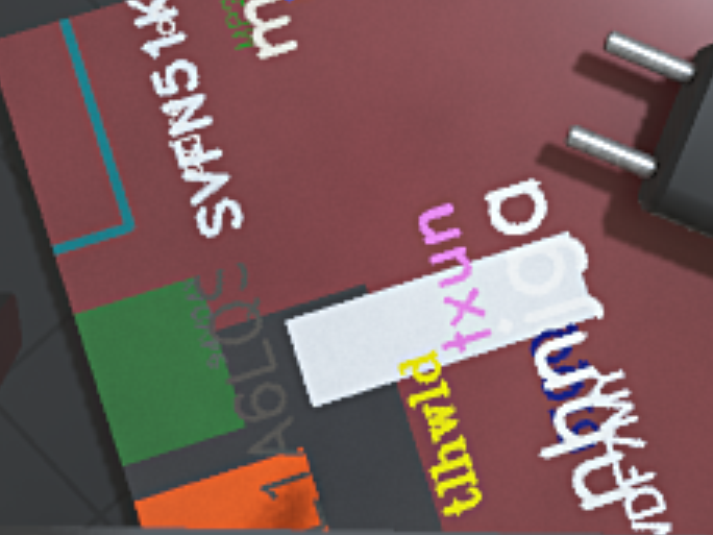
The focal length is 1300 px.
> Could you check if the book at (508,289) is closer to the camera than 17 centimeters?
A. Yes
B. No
B.
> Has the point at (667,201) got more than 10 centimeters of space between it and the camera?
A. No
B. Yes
B.
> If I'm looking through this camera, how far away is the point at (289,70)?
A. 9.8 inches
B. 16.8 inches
A.
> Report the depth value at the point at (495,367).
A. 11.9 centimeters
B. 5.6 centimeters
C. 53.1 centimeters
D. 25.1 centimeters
D.
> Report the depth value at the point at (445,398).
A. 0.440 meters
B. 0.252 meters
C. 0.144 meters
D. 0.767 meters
B.
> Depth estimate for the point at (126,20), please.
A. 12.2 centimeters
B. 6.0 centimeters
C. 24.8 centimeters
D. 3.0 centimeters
C.
